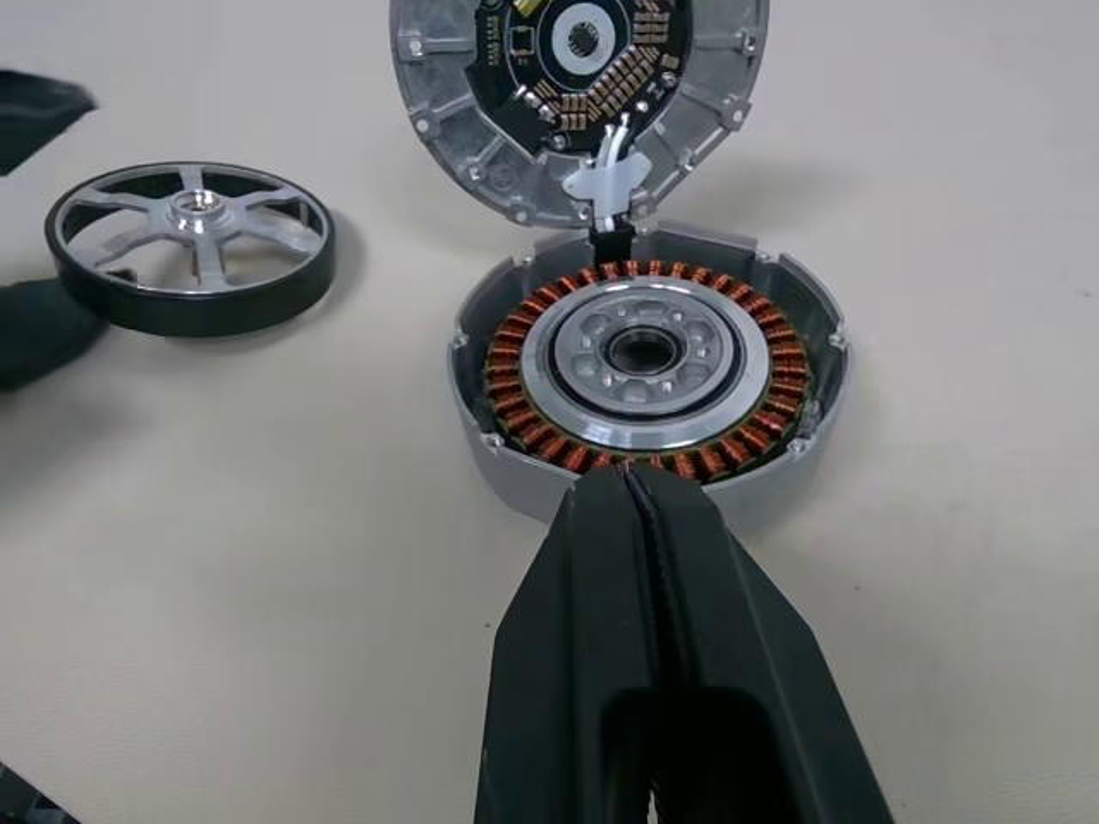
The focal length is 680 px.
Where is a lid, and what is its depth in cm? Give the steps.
Location: (570, 110)
Opposite edges: (409, 114), (746, 114)
Size in the image = 746 - 409 = 337 px
True size ≈ 8.5 cm
Distance from the camera = focal length · true size / size in the image = 680 · 8.5 / 337 = 17.2 cm
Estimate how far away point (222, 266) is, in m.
0.209
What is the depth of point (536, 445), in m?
0.147
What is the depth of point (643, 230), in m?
0.185
